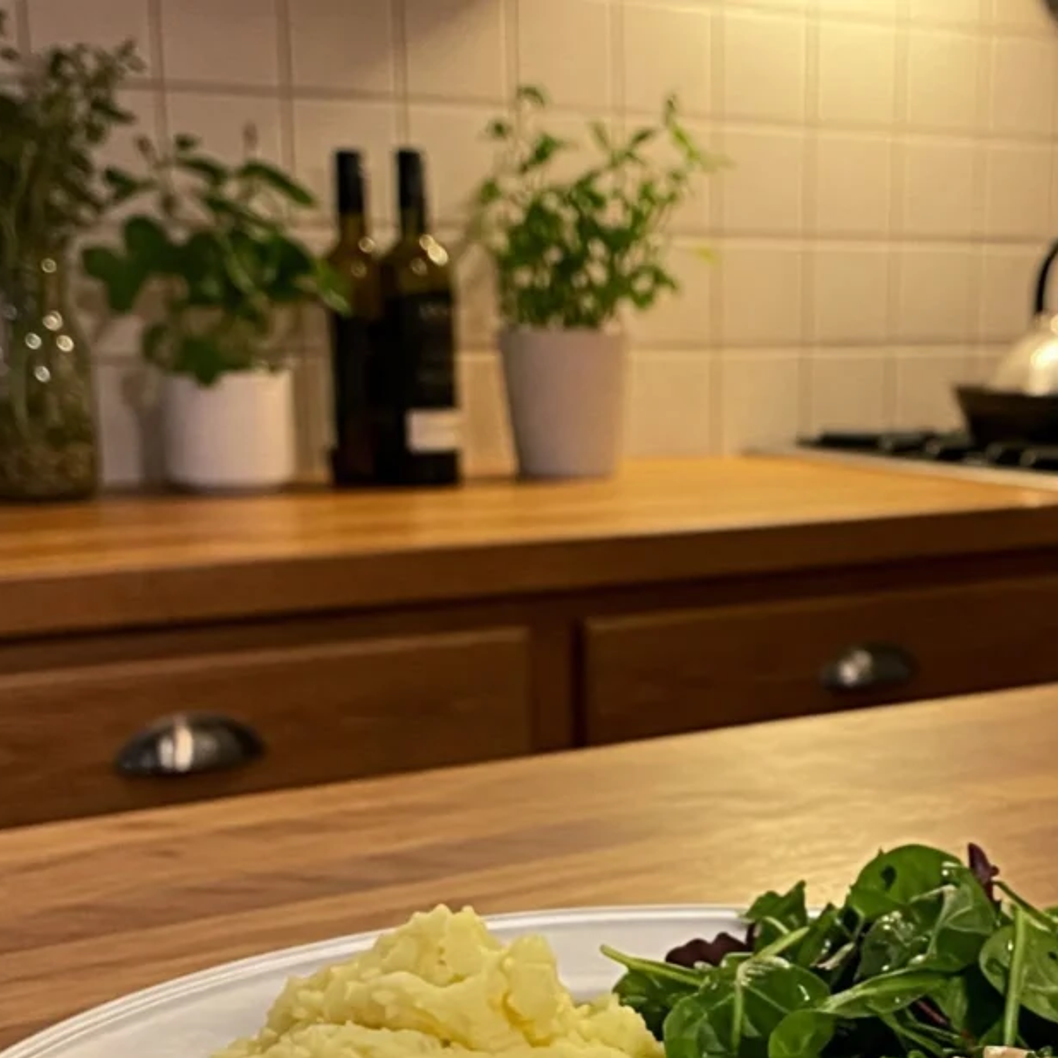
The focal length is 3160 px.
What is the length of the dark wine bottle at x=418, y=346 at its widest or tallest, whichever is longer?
Approx. 0.31 m.
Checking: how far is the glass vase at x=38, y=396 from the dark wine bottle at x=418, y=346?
Approx. 0.36 m.
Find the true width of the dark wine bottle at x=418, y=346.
Approx. 0.07 m.
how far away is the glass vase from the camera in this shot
Approx. 2.74 m.
